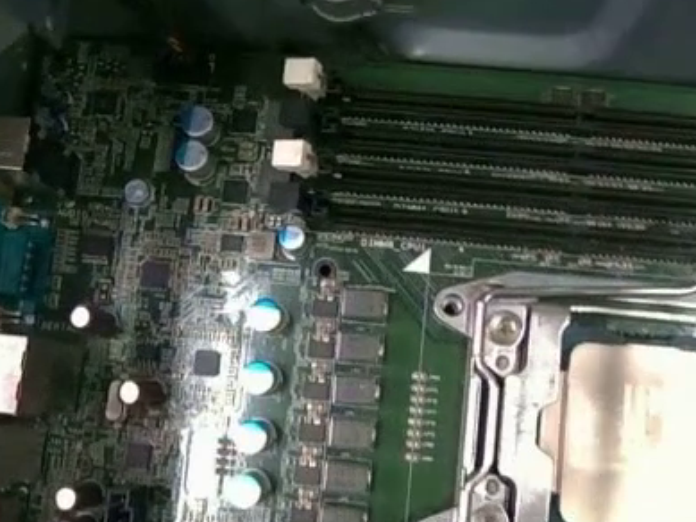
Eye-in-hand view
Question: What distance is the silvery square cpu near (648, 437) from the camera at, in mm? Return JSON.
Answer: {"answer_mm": 158}

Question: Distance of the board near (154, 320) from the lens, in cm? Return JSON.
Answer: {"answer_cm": 18.0}

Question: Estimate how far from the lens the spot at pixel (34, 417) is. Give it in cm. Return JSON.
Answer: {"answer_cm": 16.7}

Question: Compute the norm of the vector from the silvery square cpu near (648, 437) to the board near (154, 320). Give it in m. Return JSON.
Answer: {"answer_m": 0.123}

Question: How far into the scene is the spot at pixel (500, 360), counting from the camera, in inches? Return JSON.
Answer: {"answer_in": 6.6}

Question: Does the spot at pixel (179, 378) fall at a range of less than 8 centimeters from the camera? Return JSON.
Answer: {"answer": false}

